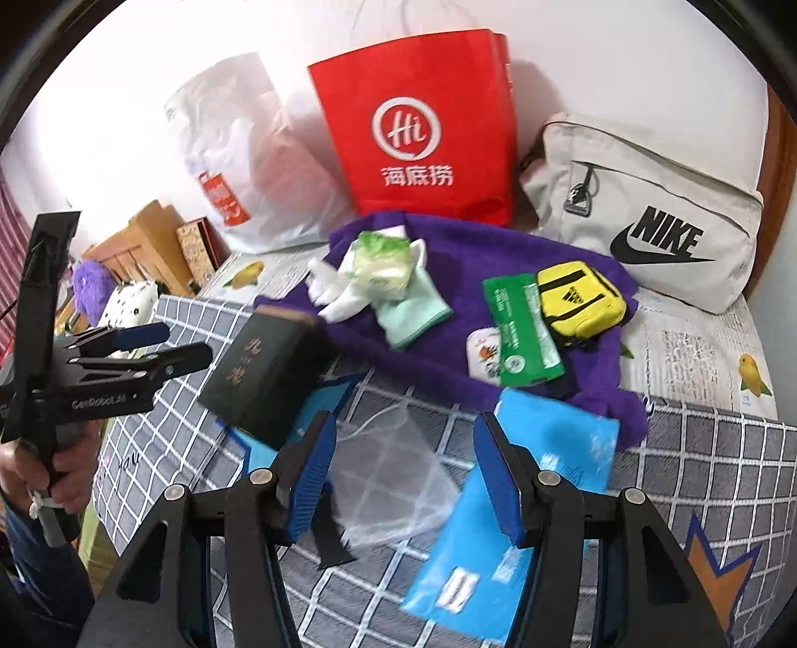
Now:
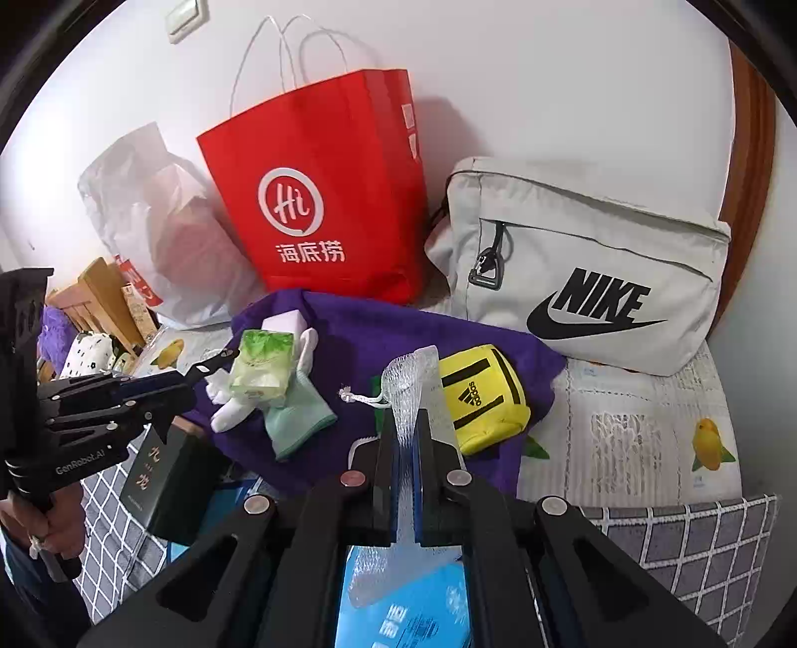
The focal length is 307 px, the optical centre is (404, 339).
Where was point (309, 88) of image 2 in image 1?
[436, 35]
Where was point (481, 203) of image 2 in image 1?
[573, 148]
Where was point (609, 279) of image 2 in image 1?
[673, 219]
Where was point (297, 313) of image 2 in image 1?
[402, 227]
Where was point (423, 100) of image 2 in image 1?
[515, 63]
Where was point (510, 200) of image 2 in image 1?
[597, 148]
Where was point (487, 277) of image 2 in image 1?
[579, 207]
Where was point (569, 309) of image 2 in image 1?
[643, 239]
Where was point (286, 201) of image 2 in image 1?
[403, 127]
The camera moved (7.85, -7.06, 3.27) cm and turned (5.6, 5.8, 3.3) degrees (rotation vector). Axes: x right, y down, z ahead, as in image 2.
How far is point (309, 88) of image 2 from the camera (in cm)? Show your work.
In image 1: (436, 35)
Lens distortion: too large to triangulate
Depth ≈ 19.1 cm
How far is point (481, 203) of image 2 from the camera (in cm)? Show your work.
In image 1: (573, 148)
Lens distortion: too large to triangulate
Depth ≈ 26.3 cm
